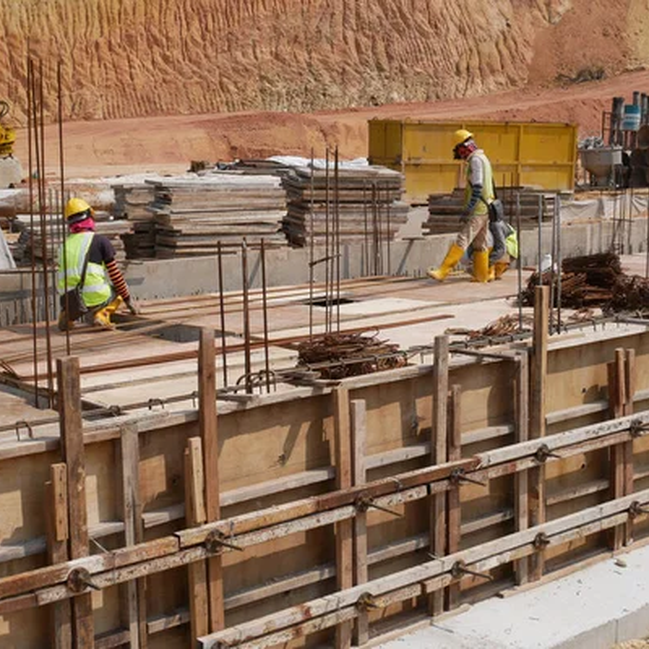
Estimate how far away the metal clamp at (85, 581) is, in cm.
718.0
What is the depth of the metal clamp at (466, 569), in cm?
929.7
